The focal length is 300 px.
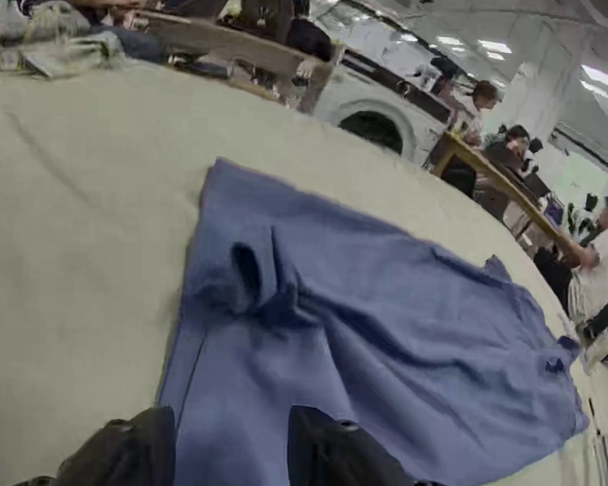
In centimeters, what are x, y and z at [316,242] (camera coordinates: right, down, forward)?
(1.2, 0.0, 27.4)

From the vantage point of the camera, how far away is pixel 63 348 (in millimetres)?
107

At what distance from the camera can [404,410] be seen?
164mm

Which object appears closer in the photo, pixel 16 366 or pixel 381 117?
pixel 16 366

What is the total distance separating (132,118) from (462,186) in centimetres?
231.1

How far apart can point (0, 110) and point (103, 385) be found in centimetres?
39.3

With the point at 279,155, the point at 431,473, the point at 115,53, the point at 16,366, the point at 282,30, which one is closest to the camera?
the point at 16,366

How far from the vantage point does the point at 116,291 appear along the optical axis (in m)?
0.15

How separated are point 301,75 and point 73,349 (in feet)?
4.68

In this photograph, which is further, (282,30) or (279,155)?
(282,30)

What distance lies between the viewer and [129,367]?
0.393 ft

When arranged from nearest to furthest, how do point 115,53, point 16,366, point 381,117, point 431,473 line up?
point 16,366 → point 431,473 → point 115,53 → point 381,117

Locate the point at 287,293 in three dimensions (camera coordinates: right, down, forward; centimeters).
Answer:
(-1.1, 3.2, 19.3)

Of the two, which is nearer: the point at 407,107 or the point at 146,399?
the point at 146,399

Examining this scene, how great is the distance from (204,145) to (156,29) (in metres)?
1.22

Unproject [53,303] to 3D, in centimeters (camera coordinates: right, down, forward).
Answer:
(-13.2, 3.0, 12.0)

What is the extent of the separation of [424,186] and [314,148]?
391 millimetres

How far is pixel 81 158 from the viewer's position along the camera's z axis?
0.732 ft

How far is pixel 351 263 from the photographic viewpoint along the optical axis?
278mm

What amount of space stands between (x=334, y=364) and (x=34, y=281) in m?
0.20

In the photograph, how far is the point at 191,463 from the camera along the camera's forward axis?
0.10 metres

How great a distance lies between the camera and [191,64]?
1548mm

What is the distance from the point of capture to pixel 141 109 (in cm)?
37.5
